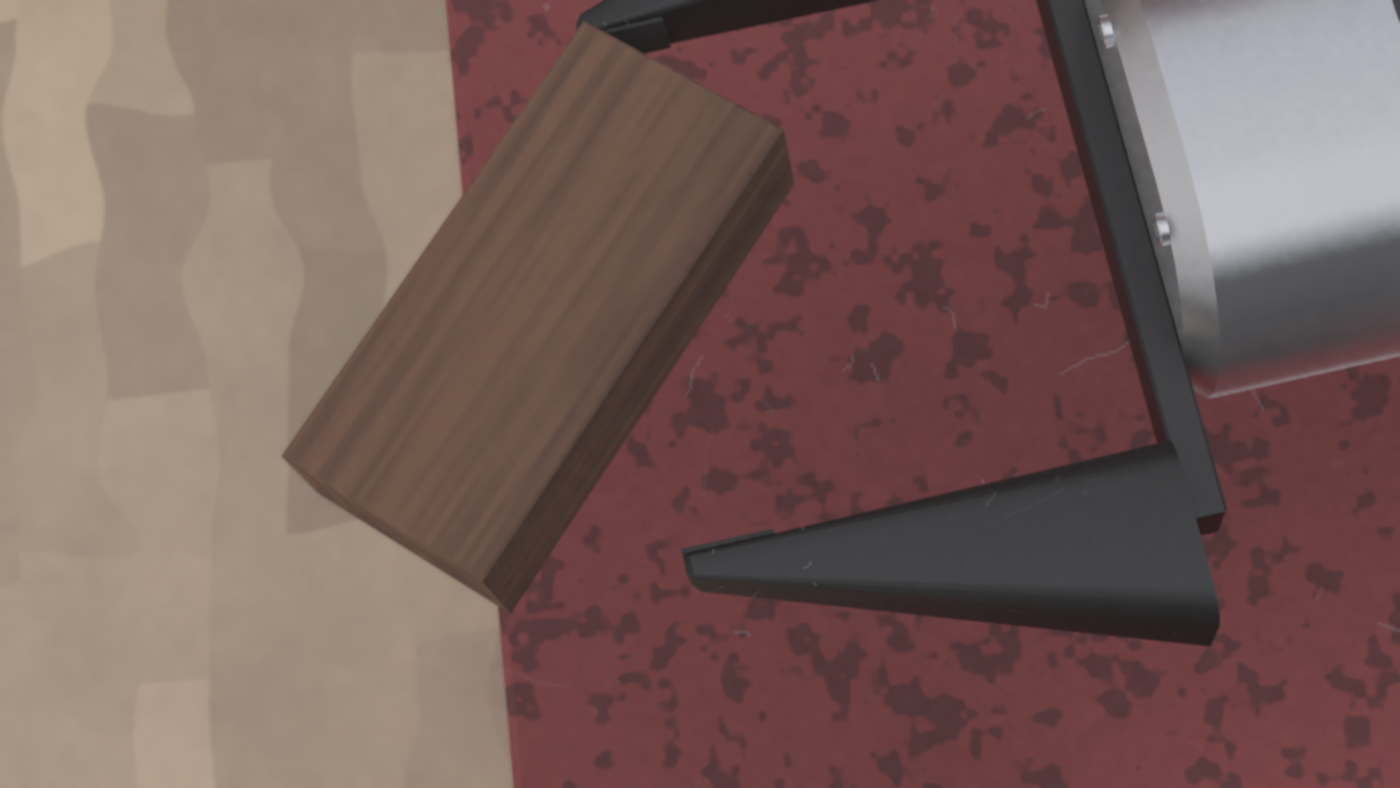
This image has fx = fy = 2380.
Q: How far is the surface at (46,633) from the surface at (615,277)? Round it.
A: about 0.87m
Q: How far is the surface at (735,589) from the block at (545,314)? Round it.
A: about 0.05m
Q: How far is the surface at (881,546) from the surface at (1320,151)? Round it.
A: about 0.09m
